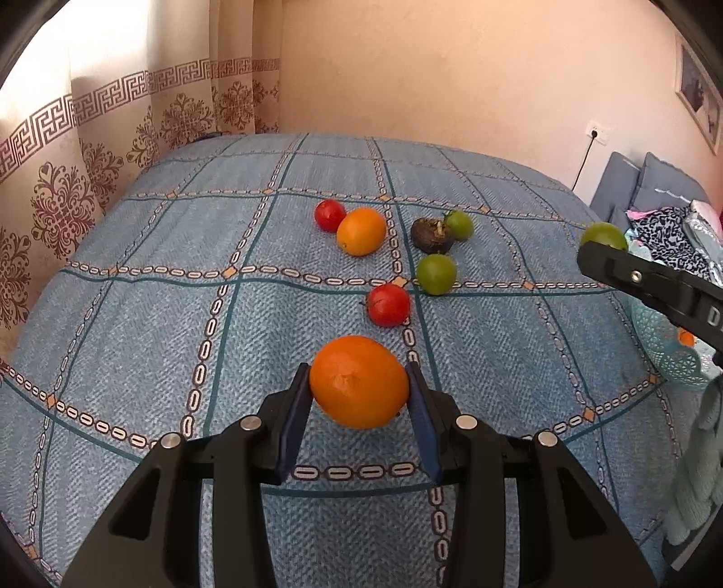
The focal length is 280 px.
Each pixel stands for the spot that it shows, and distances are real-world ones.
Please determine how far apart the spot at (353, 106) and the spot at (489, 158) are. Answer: 724 mm.
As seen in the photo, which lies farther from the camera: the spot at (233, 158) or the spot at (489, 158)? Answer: The spot at (489, 158).
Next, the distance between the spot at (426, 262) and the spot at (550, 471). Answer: 158 mm.
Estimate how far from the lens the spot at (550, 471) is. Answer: 49 mm.
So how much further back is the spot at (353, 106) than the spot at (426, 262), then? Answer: 728 mm.
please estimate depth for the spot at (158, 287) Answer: 170 mm.
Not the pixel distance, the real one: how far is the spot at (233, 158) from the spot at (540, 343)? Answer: 424 mm.
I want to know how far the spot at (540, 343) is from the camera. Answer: 176 mm.
